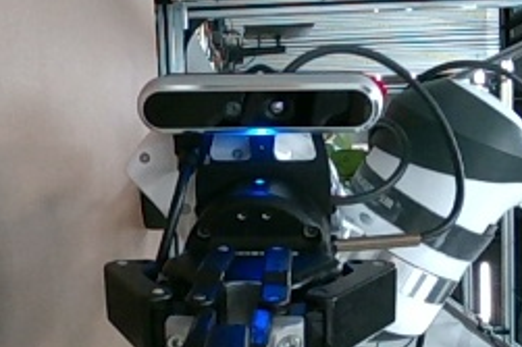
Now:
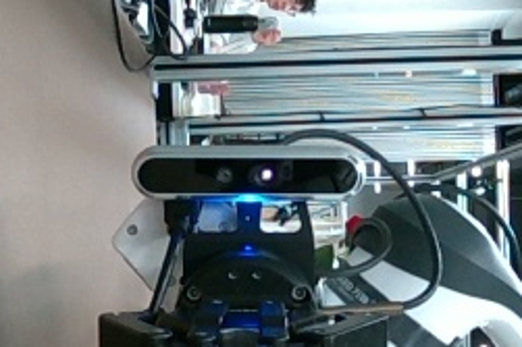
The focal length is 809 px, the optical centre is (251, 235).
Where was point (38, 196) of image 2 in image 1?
out of view
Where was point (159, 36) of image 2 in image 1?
out of view
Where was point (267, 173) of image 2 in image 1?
moved
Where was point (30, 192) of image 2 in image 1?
out of view
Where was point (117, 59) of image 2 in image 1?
out of view
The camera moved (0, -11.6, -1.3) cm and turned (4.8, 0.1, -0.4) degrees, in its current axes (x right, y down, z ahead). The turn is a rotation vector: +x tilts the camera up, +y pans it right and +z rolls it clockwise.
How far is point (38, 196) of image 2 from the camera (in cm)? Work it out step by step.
In image 1: out of view, so can't triangulate
Depth by eye ≈ 65.5 cm
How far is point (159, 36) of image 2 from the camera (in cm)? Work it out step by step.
In image 1: out of view, so can't triangulate
Depth by eye ≈ 142.7 cm
